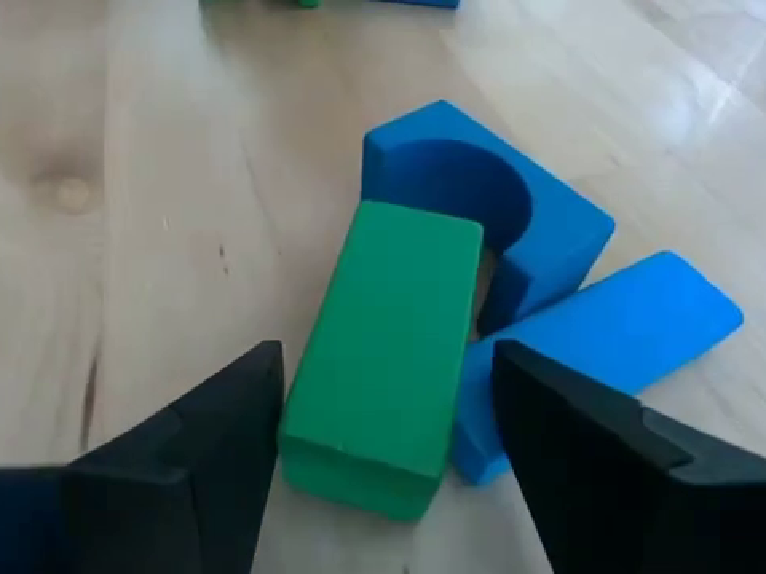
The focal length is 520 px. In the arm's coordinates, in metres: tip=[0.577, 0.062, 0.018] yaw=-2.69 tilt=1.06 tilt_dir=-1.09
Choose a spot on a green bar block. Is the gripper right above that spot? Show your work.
Green bar block: at (383, 345)
Spot straight below the gripper: (386, 373)
Error right in the image ≈ 0.000 m
Error up in the image ≈ -0.003 m
Image right, in the arm's axes = (cos(yaw), sin(yaw)) = (cos(-2.69), sin(-2.69)) = (-0.900, -0.436)
Image up, in the arm's axes = (-sin(yaw), cos(yaw)) = (0.436, -0.900)
Move = error right * image right + error up * image up = 0.000 * (-0.900, -0.436) + (-0.003) * (0.436, -0.900) = (-0.001, 0.003) m
Target = tip + move = (0.577, 0.062) + (-0.001, 0.003) = (0.576, 0.065) m
Distance to move = sqrt((-0.001)^2 + 0.003^2) = 0.003 m
Lined up (within 0.02 m)? 0.003 < 0.02, so yes
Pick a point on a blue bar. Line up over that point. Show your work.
Blue bar: at (599, 345)
Spot straight below the gripper: (386, 373)
Error right in the image ≈ 0.046 m
Error up in the image ≈ 0.005 m
Image right, in the arm's axes = (cos(yaw), sin(yaw)) = (cos(-2.69), sin(-2.69)) = (-0.900, -0.436)
Image up, in the arm's axes = (-sin(yaw), cos(yaw)) = (0.436, -0.900)
Move = error right * image right + error up * image up = 0.046 * (-0.900, -0.436) + 0.005 * (0.436, -0.900) = (-0.039, -0.025) m
Target = tip + move = (0.577, 0.062) + (-0.039, -0.025) = (0.538, 0.037) m
Distance to move = sqrt((-0.039)^2 + (-0.025)^2) = 0.046 m
Lined up already (within 0.02 m)? 0.046 >= 0.02, so no
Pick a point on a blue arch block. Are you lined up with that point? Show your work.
Blue arch block: at (489, 201)
Spot straight below the gripper: (386, 373)
Error right in the image ≈ 0.029 m
Error up in the image ≈ 0.047 m
Image right, in the arm's axes = (cos(yaw), sin(yaw)) = (cos(-2.69), sin(-2.69)) = (-0.900, -0.436)
Image up, in the arm's axes = (-sin(yaw), cos(yaw)) = (0.436, -0.900)
Move = error right * image right + error up * image up = 0.029 * (-0.900, -0.436) + 0.047 * (0.436, -0.900) = (-0.006, -0.055) m
Target = tip + move = (0.577, 0.062) + (-0.006, -0.055) = (0.571, 0.007) m
Distance to move = sqrt((-0.006)^2 + (-0.055)^2) = 0.055 m
Lined up (within 0.02 m)? 0.055 >= 0.02, so no
